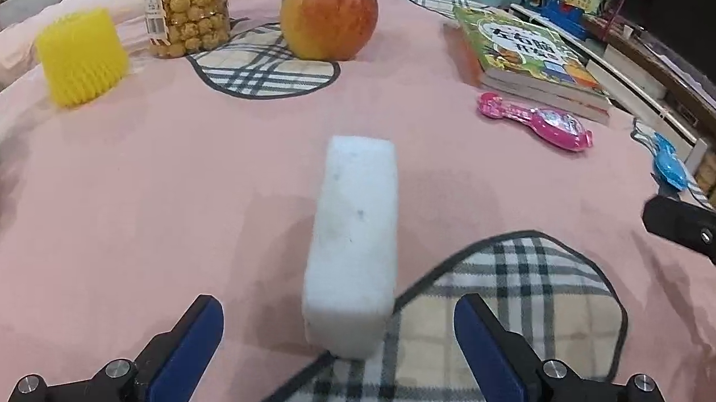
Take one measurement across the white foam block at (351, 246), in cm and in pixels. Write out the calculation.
Physical size ~ 2.7 cm
Edges: (311, 243), (396, 251)
Size in the image = sqrt((396 - 311)**2 + (251 - 243)**2) = 85 px
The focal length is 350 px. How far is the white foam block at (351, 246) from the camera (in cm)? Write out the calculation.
Distance = focal length * physical size / size in the image = 350 * 2.7 / 85 = 11.1 cm
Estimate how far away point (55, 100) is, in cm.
23.1
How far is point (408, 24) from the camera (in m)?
0.393
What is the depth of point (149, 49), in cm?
31.5
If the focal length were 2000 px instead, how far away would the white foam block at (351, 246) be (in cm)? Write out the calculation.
Distance = focal length * physical size / size in the image = 2000 * 2.7 / 85 = 63.5 cm
